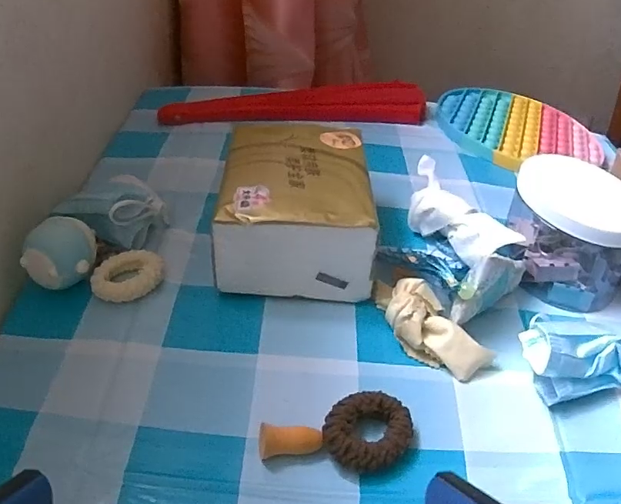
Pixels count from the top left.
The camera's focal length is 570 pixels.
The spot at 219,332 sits 34 centimeters from the camera.
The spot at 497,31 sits 127 centimeters from the camera.
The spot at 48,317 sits 34 centimeters from the camera.
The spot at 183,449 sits 27 centimeters from the camera.
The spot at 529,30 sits 126 centimeters from the camera.
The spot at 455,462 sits 28 centimeters from the camera.
